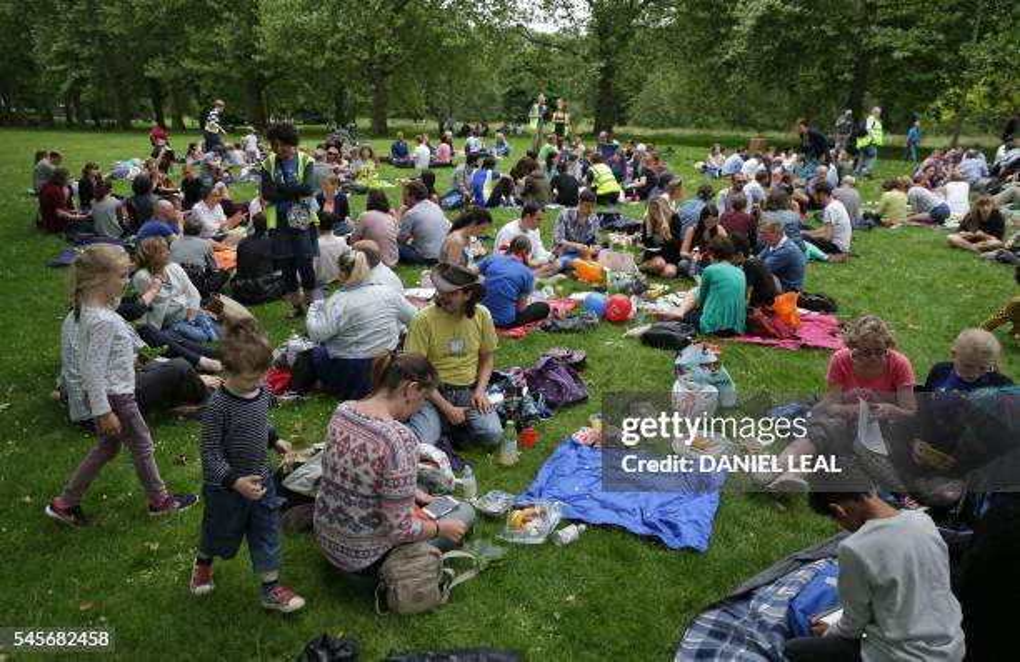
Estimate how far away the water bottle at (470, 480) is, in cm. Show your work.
Opposite edges: (464, 465), (472, 501)
Physical span ≈ 28.9 cm
Span in the image = √((472 − 464)² + (501 − 465)²) = 37 px
Focal length ≈ 700 px
Distance from the camera = focal length × physical span / span in the image = 700 × 28.9 / 37 = 546.8 cm
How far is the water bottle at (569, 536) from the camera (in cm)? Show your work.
Opposite edges: (552, 541), (587, 525)
Physical span ≈ 27.0 cm
Span in the image = √((587 − 552)² + (541 − 525)²) = 38 px
Distance from the camera = focal length × physical span / span in the image = 700 × 27.0 / 38 = 497.4 cm
